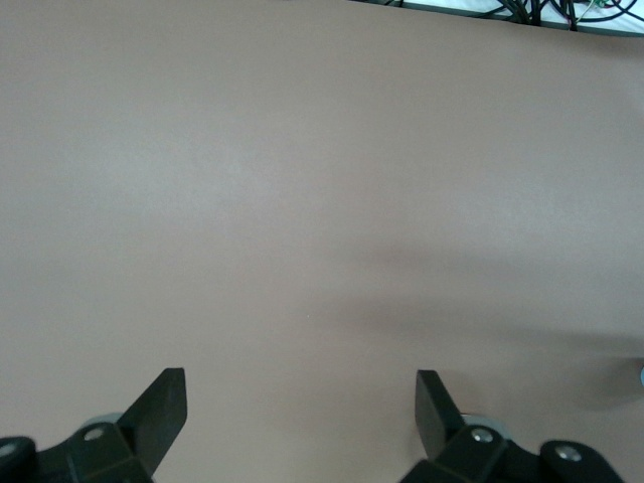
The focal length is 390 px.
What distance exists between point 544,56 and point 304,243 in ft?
1.50

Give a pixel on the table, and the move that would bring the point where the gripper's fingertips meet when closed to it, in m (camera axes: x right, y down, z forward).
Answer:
(303, 182), offset (-0.022, -0.157, 0.422)

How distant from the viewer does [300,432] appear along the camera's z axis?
0.61 meters

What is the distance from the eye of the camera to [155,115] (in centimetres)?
57.5

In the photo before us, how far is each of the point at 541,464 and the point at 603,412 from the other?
0.68 meters

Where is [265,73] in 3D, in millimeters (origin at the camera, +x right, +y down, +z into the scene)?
(-89, -254, 575)

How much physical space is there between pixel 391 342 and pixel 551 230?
0.987 ft

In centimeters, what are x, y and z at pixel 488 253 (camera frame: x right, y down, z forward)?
(25.1, 1.1, 59.7)

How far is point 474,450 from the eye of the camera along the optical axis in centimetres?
9.9

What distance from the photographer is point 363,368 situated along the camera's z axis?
0.61 m

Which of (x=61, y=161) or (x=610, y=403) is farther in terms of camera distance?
(x=610, y=403)

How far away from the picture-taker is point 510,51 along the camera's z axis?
57.9 cm

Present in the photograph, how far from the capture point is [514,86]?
58.2cm

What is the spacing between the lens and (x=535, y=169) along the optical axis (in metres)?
0.59

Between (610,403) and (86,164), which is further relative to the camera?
(610,403)

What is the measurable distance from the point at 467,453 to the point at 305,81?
0.57 meters

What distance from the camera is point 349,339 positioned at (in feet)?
1.98
